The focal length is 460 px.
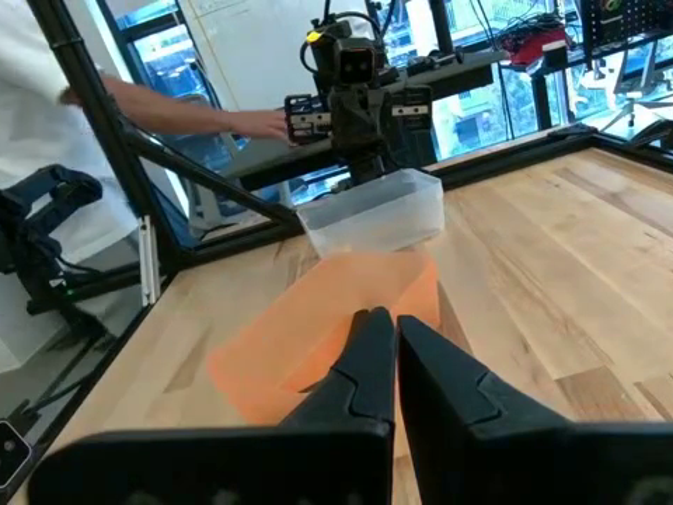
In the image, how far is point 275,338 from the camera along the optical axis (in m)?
0.399

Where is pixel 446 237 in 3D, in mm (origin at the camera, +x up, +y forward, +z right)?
(19, 579, 143)

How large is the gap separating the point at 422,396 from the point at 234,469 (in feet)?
0.162

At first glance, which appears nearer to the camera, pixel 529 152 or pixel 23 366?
pixel 529 152

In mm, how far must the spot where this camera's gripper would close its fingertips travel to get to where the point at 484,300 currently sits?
346

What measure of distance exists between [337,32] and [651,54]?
3342 millimetres

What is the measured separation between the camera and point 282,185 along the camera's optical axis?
1.245m

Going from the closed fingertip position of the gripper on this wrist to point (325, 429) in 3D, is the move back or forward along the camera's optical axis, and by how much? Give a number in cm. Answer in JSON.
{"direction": "back", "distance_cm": 7.2}

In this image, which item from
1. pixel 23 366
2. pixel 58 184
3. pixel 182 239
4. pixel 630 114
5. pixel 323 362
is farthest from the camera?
pixel 630 114

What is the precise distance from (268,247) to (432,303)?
16.23 inches

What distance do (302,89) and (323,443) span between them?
10.968 ft

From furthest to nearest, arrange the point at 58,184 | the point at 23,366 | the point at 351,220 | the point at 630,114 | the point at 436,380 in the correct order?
the point at 630,114, the point at 23,366, the point at 58,184, the point at 351,220, the point at 436,380

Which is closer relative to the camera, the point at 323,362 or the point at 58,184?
the point at 323,362

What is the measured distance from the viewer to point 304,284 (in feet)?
1.455

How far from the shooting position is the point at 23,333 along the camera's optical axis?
281.6 centimetres

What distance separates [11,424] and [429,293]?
0.394 m

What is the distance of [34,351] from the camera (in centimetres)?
287.3

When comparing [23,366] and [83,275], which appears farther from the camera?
[23,366]

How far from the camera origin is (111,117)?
696mm

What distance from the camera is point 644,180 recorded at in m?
0.547

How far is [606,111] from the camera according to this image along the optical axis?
3237 mm

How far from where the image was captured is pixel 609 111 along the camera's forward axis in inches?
127.20

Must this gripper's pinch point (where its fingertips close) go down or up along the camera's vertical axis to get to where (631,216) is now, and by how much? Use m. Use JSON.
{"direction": "up", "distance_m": 0.058}

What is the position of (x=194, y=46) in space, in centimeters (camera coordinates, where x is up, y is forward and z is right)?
(137.1, 306.5, -94.5)

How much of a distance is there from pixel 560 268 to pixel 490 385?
0.417 m

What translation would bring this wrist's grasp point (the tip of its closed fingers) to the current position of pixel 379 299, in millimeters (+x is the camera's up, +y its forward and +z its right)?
(-30, 357, 28)

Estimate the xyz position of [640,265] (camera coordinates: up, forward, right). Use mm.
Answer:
(-12, 399, 279)
